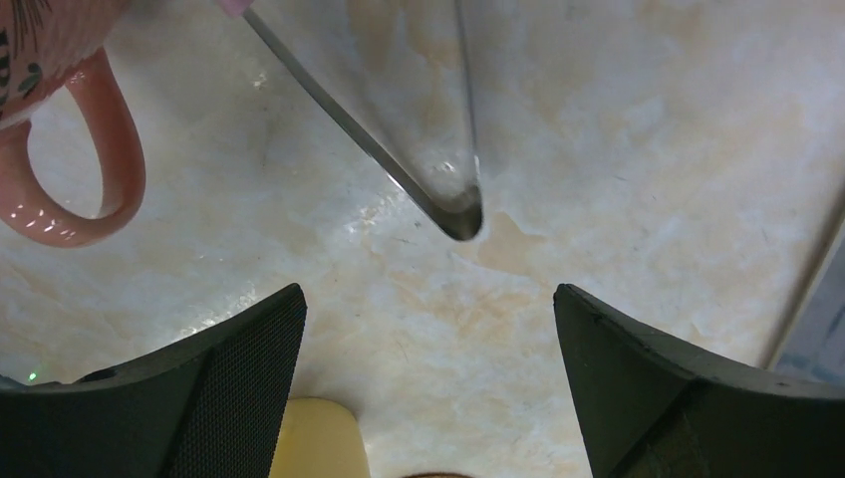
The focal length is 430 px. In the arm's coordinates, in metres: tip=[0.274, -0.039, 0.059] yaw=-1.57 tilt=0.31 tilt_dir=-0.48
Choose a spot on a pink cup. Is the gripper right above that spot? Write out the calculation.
Pink cup: pixel (54, 30)
Going straight down, the gripper lands at: (412, 221)
Offset right in the picture: about -0.077 m
Offset up in the picture: about 0.086 m
Picture right, in the arm's axes = (cos(yaw), sin(yaw)) = (cos(-1.57), sin(-1.57)) = (0.001, -1.000)
Picture up, in the arm's axes = (-sin(yaw), cos(yaw)) = (1.000, 0.001)
Move = offset right * picture right + offset up * picture up = -0.077 * (0.001, -1.000) + 0.086 * (1.000, 0.001) = (0.086, 0.077) m
New position = tip + move = (0.274, -0.039) + (0.086, 0.077) = (0.360, 0.038) m
Length of the move = sqrt(0.086^2 + 0.077^2) = 0.115 m
Lined up (within 0.02 m)? 0.115 >= 0.02, so no
